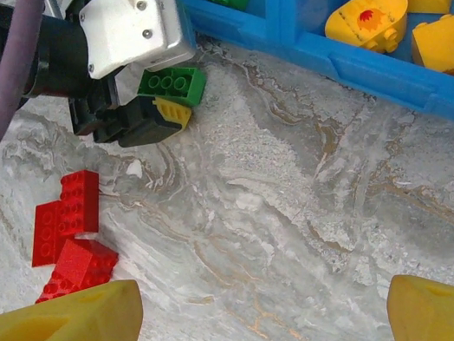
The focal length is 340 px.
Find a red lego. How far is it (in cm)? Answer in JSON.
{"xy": [80, 186], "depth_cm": 34.5}
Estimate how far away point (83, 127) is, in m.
0.267
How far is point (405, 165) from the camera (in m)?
0.251
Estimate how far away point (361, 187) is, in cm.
25.9
